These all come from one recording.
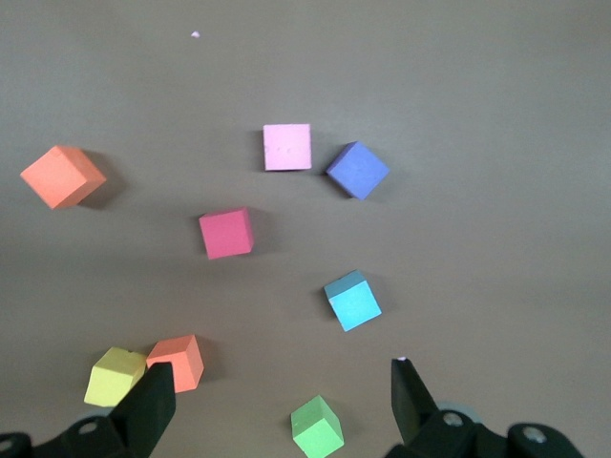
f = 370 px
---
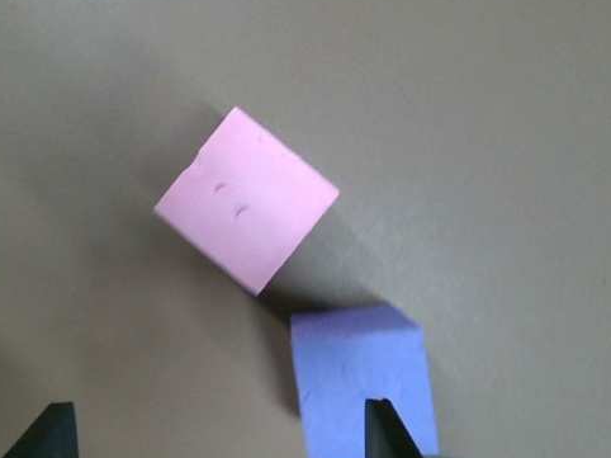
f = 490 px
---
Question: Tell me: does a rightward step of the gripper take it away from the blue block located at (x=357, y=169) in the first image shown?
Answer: No

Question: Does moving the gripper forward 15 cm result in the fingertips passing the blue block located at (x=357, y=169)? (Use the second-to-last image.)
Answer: No

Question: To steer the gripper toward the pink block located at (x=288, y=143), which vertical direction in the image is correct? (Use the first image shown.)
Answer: up

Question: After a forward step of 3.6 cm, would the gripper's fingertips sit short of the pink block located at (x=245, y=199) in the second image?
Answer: Yes

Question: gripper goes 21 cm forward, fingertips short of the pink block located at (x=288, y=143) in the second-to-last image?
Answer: Yes

